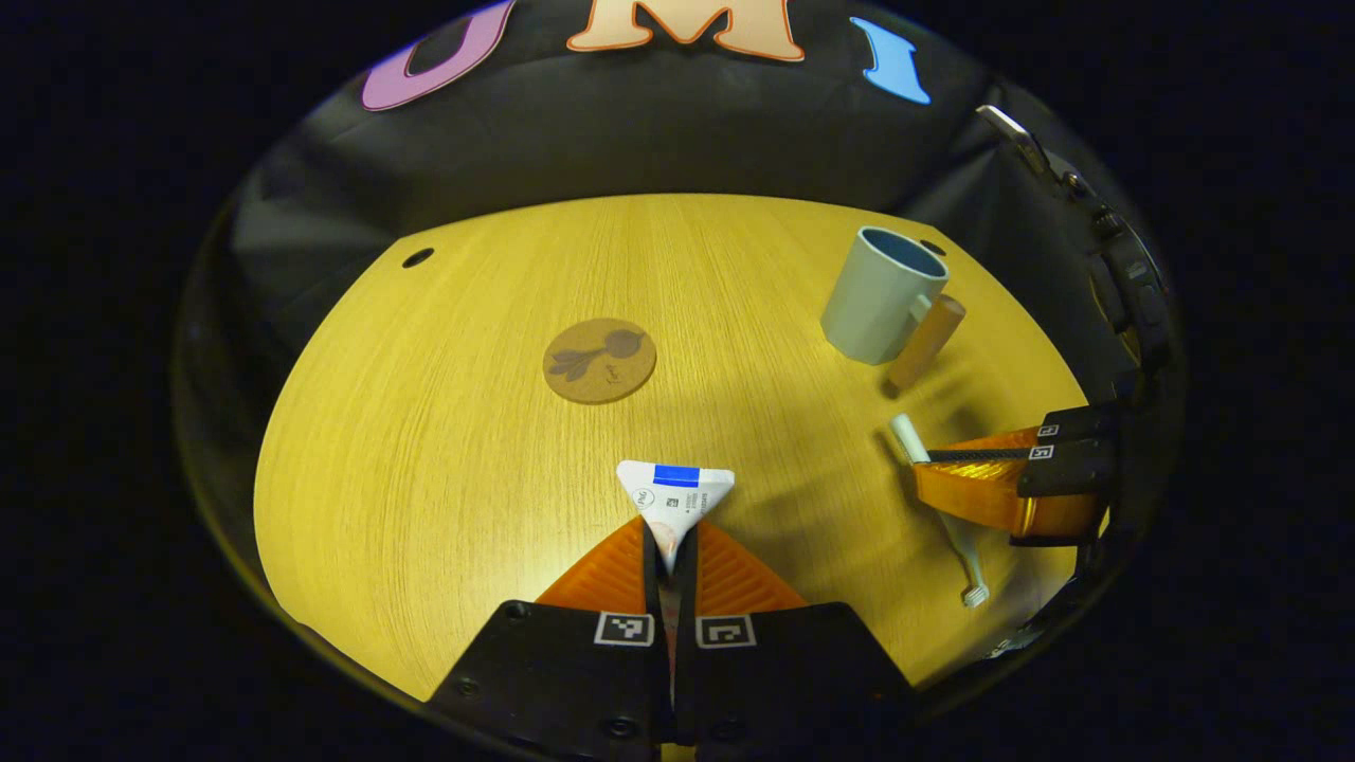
The cork coaster has a depth from the camera of 0.213 m.
The true width of the cork coaster is 0.075 m.
Checking the white toothpaste tube against the round wooden desktop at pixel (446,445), the one with less depth is the white toothpaste tube.
The cup is at a depth of 0.173 m.
